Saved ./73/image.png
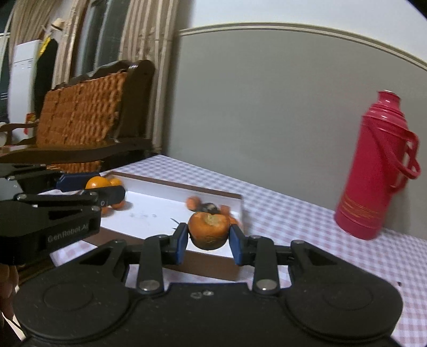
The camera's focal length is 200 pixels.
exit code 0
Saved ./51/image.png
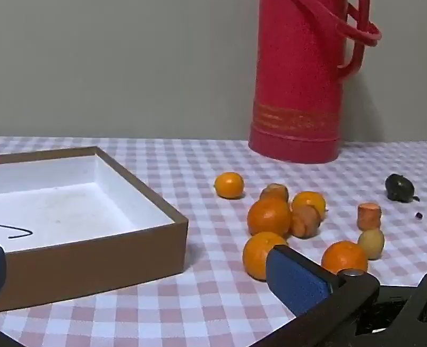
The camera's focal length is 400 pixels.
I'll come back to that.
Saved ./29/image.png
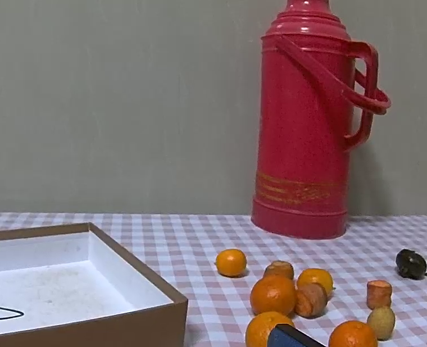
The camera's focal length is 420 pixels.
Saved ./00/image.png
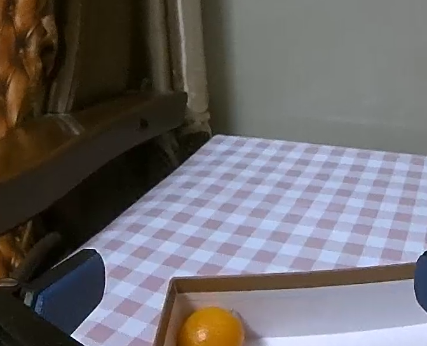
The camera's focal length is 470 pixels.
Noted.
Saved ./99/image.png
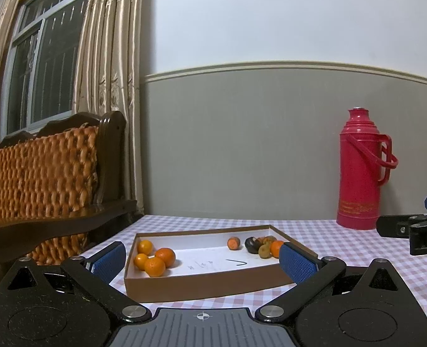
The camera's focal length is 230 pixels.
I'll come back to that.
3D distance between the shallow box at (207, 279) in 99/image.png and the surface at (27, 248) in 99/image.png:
14.6 in.
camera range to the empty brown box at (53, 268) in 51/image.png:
9.5 in.
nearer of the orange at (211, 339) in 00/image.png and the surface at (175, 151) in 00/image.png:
The orange at (211, 339) in 00/image.png.
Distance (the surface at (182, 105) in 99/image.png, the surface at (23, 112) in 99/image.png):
57.4 in.
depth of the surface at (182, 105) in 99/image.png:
34.0 in.
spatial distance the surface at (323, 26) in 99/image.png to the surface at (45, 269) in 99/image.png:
41.7 in.
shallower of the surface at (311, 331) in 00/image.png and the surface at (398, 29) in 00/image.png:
The surface at (311, 331) in 00/image.png.
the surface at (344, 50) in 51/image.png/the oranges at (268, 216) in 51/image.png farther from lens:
The surface at (344, 50) in 51/image.png.
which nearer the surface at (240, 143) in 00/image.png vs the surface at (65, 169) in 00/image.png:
The surface at (65, 169) in 00/image.png.
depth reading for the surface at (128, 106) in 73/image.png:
27.5 in.
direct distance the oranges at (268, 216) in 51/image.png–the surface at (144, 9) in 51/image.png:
17.7 in.
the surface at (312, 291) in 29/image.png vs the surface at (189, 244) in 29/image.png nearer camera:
The surface at (312, 291) in 29/image.png.
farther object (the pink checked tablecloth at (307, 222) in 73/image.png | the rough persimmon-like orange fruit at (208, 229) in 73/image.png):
The pink checked tablecloth.
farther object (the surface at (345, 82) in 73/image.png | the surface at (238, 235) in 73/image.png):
The surface at (345, 82) in 73/image.png.
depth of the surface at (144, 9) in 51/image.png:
24.9 in.
